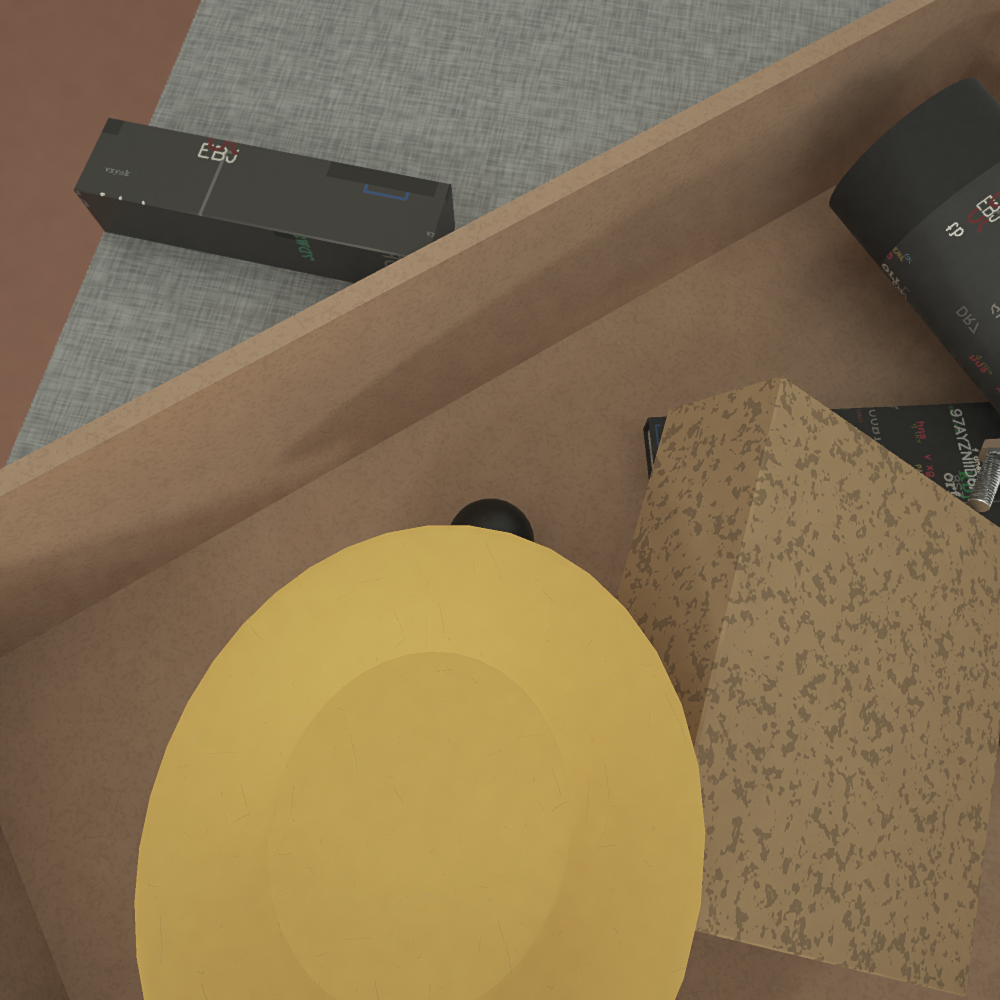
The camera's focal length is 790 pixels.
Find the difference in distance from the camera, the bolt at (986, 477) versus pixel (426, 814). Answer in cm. Seen from the camera, the bolt at (986, 477) lies further off than pixel (426, 814) by about 5.9 centimetres.
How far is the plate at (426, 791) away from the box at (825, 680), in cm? The Euclidean distance from the plate at (426, 791) to the box at (825, 680) measures 13.0 centimetres.
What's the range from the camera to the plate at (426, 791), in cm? The estimated depth of the plate at (426, 791) from the camera is 24.5 centimetres.
